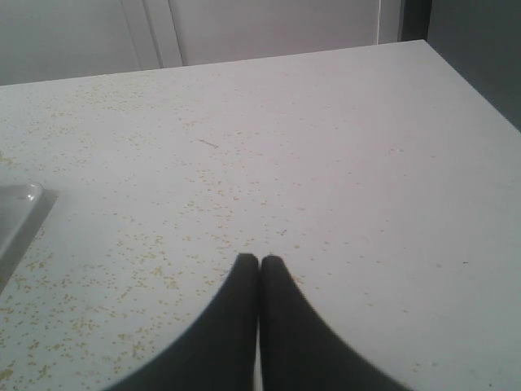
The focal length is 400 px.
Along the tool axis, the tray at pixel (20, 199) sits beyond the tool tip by twenty-nine centimetres.
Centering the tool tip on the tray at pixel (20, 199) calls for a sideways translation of twenty-four centimetres to the left.
